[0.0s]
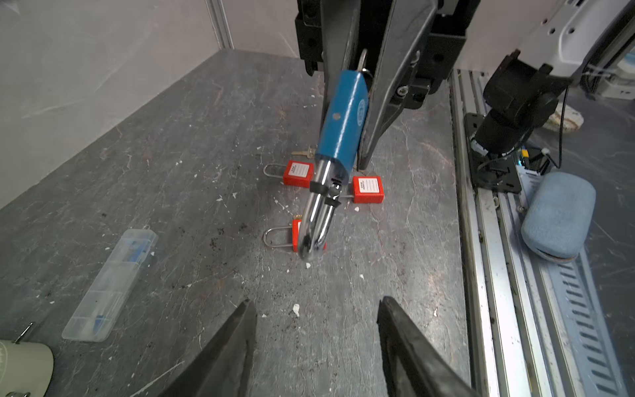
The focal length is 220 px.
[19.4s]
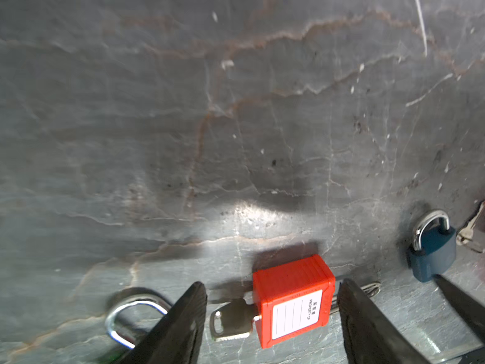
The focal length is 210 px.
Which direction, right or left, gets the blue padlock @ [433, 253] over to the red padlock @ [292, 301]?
Left.
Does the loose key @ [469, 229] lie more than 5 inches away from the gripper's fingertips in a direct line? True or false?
True.
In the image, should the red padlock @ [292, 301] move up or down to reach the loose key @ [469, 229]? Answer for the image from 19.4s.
Up.
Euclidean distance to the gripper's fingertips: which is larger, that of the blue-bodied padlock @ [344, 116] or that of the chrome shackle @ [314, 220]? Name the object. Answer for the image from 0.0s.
The blue-bodied padlock.
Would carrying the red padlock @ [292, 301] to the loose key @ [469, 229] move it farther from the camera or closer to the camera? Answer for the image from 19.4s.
Farther.
